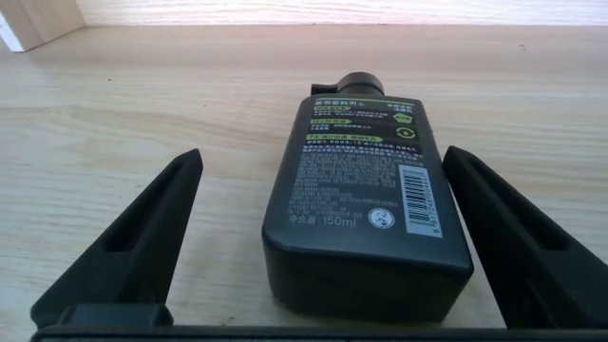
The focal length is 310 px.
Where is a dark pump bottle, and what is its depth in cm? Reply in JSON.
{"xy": [366, 250], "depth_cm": 8.8}
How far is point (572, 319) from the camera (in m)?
0.06
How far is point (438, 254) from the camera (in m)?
0.09
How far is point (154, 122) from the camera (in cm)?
22.4
